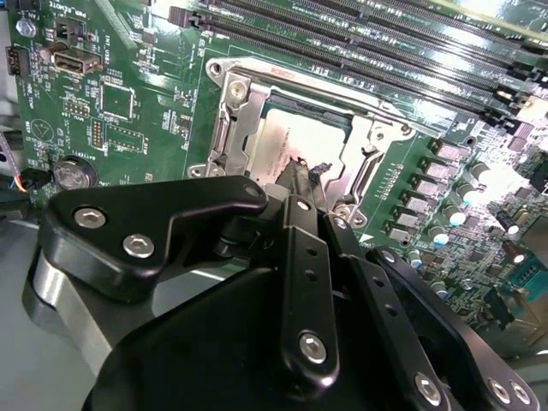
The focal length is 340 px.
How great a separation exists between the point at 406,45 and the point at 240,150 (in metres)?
0.087

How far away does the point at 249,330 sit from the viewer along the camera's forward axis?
7.1cm

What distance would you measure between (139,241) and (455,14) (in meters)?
0.146

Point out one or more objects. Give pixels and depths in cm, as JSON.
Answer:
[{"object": "thin metal locking lever", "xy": [342, 104], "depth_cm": 15.6}, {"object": "cpu cover", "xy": [234, 128], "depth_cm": 16.3}]

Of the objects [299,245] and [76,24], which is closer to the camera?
[299,245]

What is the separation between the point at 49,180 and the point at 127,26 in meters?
0.102

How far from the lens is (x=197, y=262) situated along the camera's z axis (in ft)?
0.348

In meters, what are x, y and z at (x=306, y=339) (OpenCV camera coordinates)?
(0.007, 0.026, 0.065)

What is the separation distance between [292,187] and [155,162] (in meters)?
0.085

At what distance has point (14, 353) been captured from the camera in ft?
0.481

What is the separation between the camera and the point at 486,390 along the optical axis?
77 millimetres

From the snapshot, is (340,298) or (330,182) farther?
(330,182)

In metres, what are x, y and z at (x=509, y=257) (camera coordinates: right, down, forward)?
(0.131, 0.030, 0.186)

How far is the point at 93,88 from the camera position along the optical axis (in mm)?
165

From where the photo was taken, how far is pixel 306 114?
0.158m

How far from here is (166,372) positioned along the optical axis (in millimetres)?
56

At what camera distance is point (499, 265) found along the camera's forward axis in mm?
201

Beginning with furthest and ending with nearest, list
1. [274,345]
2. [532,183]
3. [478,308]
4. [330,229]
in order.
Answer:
[478,308] → [532,183] → [330,229] → [274,345]
